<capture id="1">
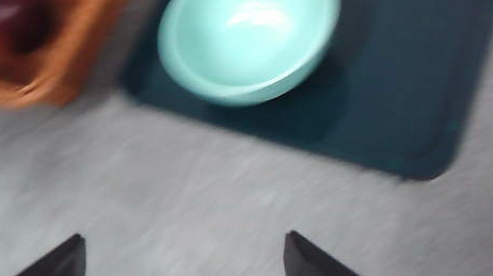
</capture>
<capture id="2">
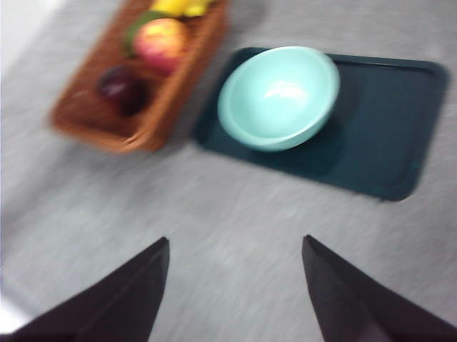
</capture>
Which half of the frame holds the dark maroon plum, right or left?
Left
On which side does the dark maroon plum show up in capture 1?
Left
